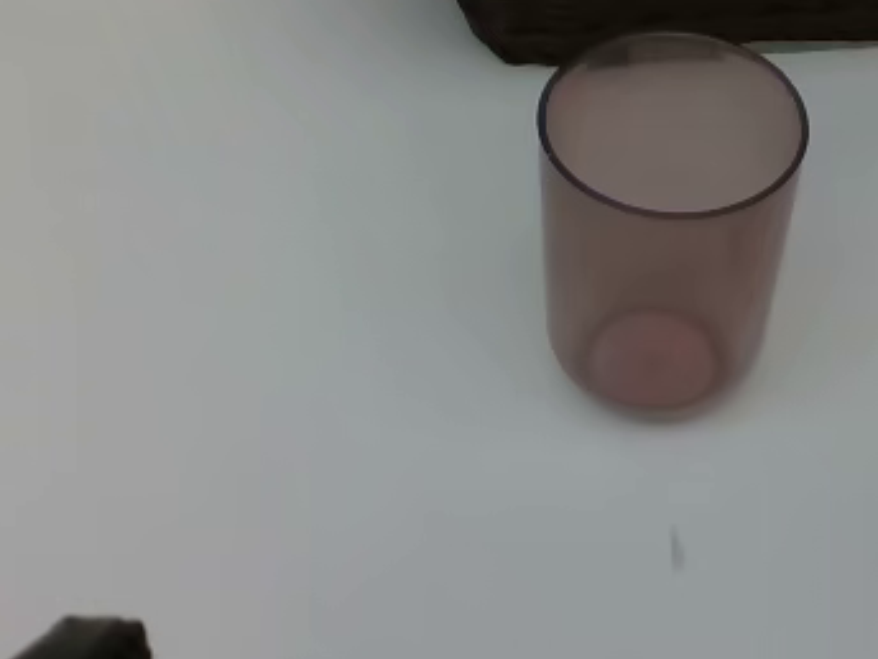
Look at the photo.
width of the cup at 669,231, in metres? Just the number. 0.066
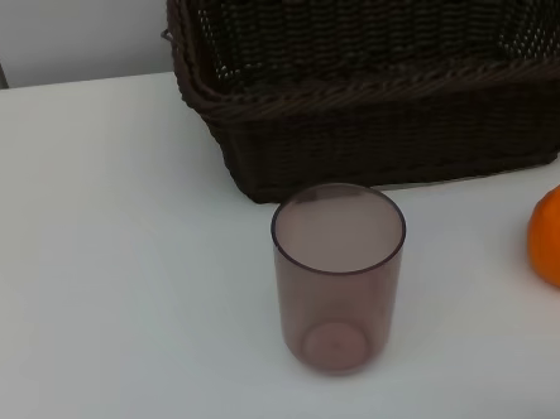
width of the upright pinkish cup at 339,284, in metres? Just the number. 0.064
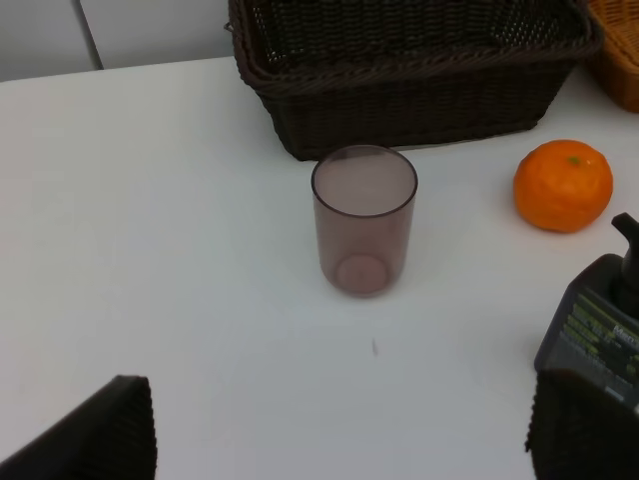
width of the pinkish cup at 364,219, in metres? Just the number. 0.064
